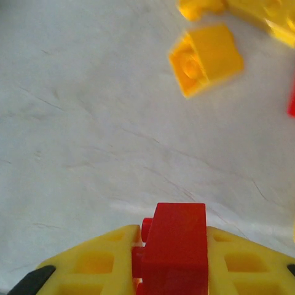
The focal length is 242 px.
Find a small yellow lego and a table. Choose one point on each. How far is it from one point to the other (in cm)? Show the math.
Small yellow lego: pixel (205, 58), depth ≈ 13.8 cm
Table: pixel (64, 123), depth ≈ 21.1 cm
Gap across the image ≈ 11.6 cm
Depth gap = 21.1 - 13.8 = 7.3 cm
Total distance = √(gap across the image² + depth gap²) = √(11.6² + 7.3²) = 13.7 cm
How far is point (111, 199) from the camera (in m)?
0.21
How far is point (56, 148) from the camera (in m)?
0.22
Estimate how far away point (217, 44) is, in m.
0.14
